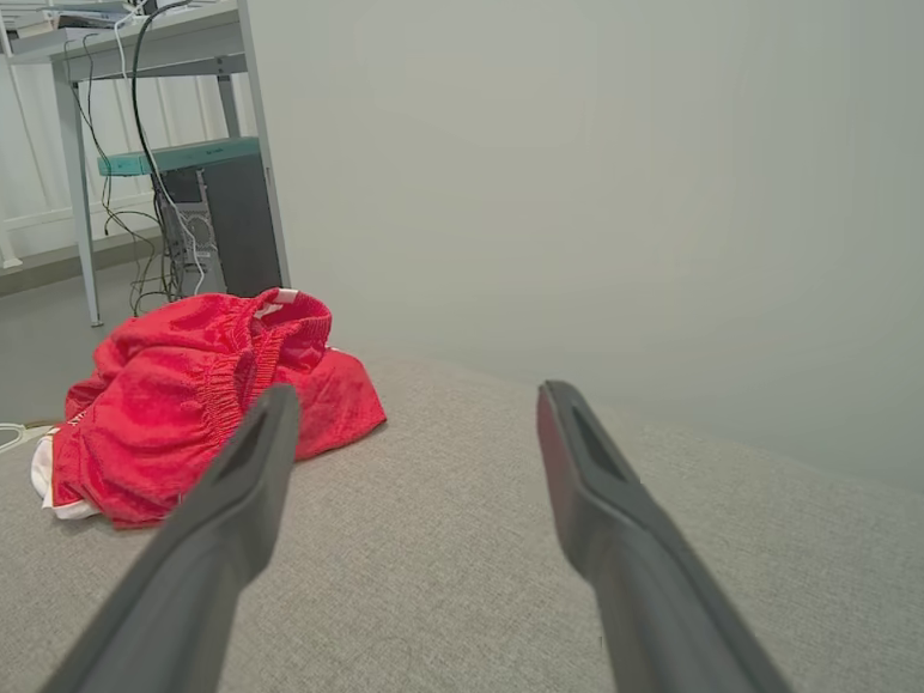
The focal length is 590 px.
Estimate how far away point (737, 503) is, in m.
0.327
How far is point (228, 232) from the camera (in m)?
1.706
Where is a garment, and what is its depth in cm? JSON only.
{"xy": [184, 396], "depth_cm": 35.2}
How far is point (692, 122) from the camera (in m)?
0.568
